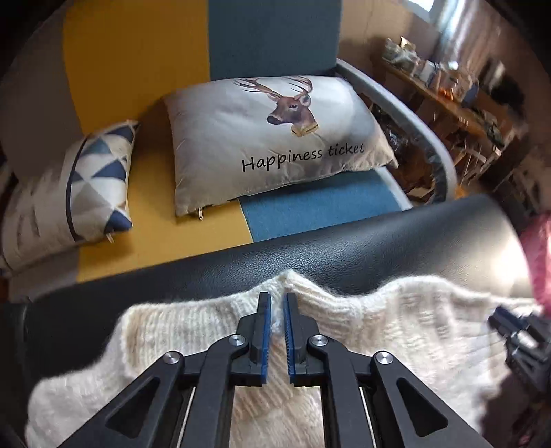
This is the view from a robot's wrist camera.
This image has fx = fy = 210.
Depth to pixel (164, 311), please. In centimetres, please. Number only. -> 12.8
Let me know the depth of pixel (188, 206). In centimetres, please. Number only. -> 35.8
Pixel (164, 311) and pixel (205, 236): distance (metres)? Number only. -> 0.239
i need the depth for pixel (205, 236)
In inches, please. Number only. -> 14.0
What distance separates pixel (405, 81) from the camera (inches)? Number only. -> 21.6
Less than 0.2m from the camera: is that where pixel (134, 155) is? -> no
